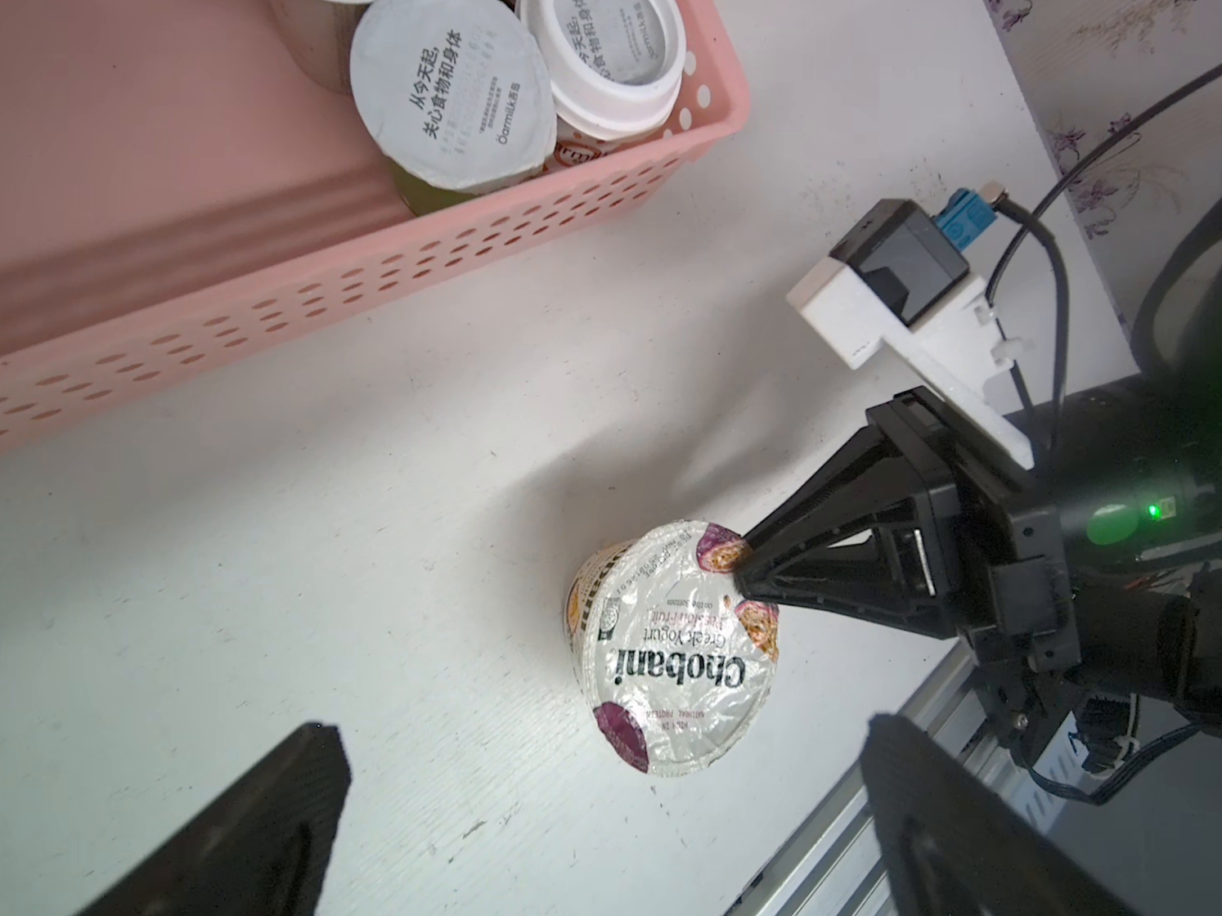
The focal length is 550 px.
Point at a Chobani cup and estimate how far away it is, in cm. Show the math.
Pixel: (675, 646)
Endpoints: (636, 540), (720, 755)
Apparent size = sqrt((720 - 636)**2 + (755 - 540)**2) = 231 px
Physical size ~ 8.6 cm
Depth = focal length * physical size / apparent size = 550 * 8.6 / 231 = 20.5 cm
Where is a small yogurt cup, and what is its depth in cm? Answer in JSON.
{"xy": [598, 12], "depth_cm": 21.9}
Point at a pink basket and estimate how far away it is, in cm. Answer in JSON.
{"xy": [113, 206], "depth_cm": 21.3}
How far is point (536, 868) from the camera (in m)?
0.246
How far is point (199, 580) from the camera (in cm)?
21.2
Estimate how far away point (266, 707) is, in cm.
21.5
